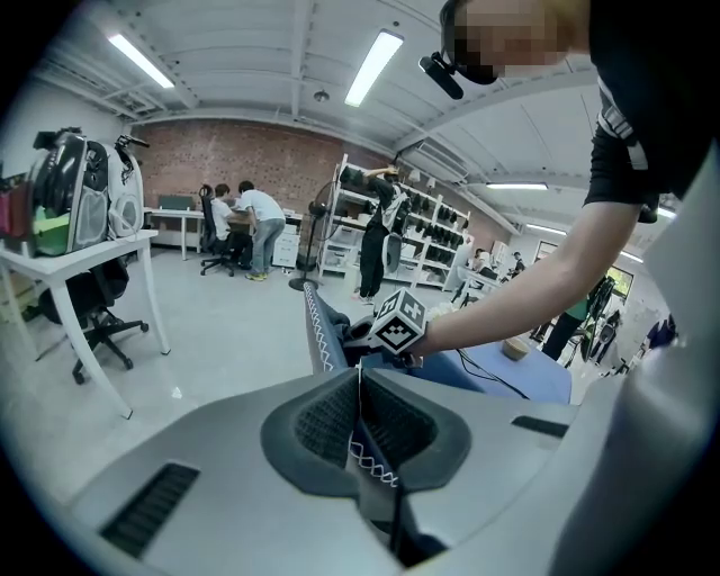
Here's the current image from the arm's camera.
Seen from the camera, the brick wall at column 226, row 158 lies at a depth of 2.17 m.
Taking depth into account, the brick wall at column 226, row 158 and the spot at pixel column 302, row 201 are 1.68 m apart.
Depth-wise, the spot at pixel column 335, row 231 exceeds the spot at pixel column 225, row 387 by 1.93 m.
